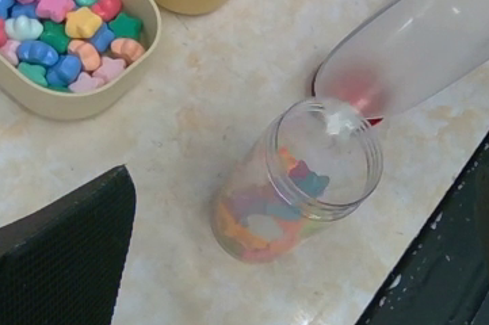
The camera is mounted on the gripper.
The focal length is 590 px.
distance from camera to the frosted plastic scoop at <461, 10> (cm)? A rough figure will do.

28 centimetres or so.

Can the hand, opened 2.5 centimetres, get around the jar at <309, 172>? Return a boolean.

false

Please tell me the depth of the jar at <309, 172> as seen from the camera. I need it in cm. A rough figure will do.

The camera is 31 centimetres from the jar at <309, 172>.

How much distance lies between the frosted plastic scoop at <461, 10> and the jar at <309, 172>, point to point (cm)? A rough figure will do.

Roughly 11 centimetres in a straight line.

